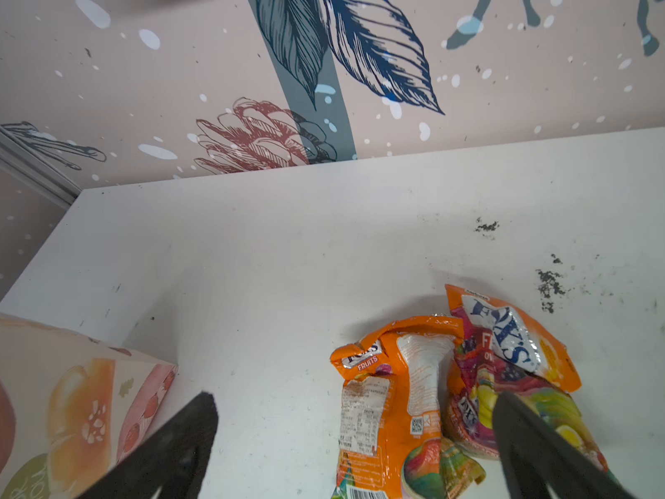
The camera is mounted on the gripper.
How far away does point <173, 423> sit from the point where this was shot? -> Depth: 3.2 inches.
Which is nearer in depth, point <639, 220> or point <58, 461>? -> Closer: point <58, 461>
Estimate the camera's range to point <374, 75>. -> About 14.7 inches from the camera.
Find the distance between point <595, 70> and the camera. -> Around 12.5 inches.
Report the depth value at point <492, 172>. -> Roughly 14.8 inches.
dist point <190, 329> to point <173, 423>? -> About 13.4 inches, straight-line.
